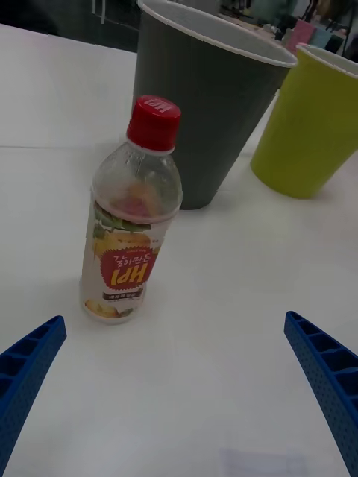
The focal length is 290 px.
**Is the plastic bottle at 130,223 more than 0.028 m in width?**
Yep.

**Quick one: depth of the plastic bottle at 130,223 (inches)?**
8.0 in.

